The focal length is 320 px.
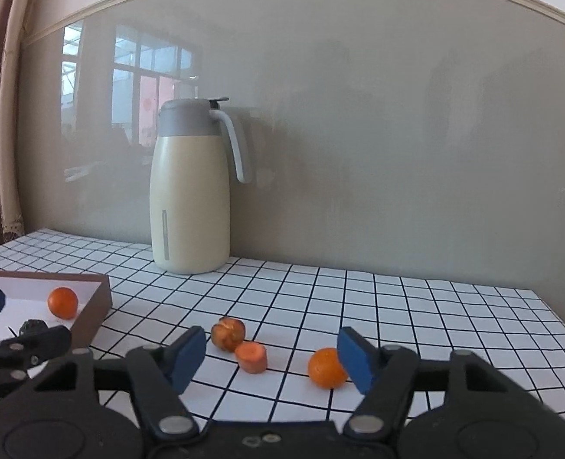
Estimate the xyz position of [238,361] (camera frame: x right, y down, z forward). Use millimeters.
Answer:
(-42, 125, 288)

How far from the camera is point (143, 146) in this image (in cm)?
58.6

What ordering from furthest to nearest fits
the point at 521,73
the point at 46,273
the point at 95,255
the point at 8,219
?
the point at 8,219, the point at 95,255, the point at 521,73, the point at 46,273

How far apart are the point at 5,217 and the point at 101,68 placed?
0.474 m

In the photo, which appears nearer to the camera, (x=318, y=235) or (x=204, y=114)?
(x=204, y=114)

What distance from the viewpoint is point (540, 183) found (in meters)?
0.441

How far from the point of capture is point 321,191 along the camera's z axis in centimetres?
53.6

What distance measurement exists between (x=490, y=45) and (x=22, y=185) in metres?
1.142

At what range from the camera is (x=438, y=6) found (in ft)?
1.347

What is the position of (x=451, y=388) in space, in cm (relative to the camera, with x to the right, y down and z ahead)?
(4.2, 3.8, 6.5)

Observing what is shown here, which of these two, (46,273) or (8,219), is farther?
(8,219)

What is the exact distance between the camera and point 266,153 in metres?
0.540

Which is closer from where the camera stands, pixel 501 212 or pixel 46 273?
pixel 46 273

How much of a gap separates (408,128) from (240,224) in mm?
336

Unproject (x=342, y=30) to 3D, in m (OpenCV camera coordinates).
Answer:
(0.101, -0.335, 0.462)

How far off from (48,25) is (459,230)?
3.583ft

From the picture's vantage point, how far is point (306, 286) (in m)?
0.480

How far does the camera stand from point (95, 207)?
0.647 metres

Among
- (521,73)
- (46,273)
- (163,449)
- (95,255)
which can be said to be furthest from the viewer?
(95,255)

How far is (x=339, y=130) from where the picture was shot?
50.6 cm

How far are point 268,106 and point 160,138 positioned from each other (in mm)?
186

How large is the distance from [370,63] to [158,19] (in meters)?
0.421

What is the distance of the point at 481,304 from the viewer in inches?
16.96
